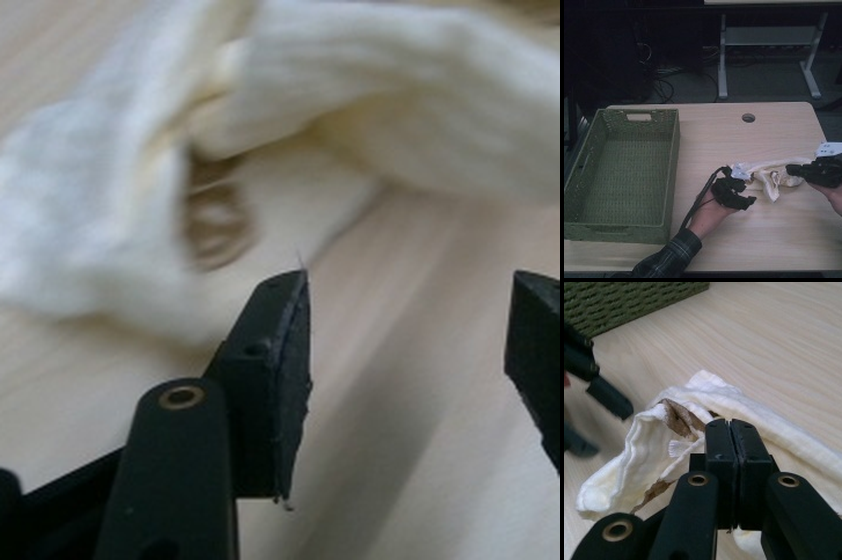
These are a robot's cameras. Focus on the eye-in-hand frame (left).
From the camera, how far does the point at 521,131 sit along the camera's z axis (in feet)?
0.29

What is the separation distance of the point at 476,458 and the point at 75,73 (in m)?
0.18

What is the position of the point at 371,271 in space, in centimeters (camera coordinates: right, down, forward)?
(2.7, -0.2, 14.5)

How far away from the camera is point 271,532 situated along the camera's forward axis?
117 millimetres

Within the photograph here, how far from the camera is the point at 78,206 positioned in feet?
0.40

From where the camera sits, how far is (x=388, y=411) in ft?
0.42

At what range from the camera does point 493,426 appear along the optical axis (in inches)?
4.85

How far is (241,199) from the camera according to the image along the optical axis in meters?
0.14

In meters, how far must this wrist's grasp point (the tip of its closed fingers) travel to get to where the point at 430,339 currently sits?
0.03

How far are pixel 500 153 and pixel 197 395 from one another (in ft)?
0.24

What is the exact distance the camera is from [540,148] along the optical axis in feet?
0.30

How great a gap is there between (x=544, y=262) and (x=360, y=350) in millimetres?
64

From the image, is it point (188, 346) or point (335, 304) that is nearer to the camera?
point (188, 346)

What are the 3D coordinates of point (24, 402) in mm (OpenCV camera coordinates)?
(-61, 30, 134)

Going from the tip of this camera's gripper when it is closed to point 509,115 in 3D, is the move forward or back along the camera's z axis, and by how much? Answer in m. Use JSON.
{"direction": "back", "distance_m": 0.022}

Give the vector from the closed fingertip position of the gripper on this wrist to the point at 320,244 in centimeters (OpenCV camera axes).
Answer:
(-1.7, -1.7, 2.9)

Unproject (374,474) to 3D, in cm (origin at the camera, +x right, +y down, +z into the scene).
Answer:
(2.3, 4.7, 12.1)

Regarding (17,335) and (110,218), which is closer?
(110,218)

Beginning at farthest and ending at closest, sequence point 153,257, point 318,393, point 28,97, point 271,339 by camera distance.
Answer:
1. point 28,97
2. point 318,393
3. point 153,257
4. point 271,339

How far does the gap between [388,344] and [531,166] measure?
0.199 ft

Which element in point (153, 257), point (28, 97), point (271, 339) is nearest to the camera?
point (271, 339)

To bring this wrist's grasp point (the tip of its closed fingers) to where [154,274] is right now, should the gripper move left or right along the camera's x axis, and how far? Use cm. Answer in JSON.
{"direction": "left", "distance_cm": 5.4}

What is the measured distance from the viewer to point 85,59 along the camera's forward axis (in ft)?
0.62

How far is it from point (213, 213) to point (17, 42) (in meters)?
0.11

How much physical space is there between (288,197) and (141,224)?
0.04 m

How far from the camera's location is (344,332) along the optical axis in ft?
0.45

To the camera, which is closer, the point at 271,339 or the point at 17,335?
the point at 271,339
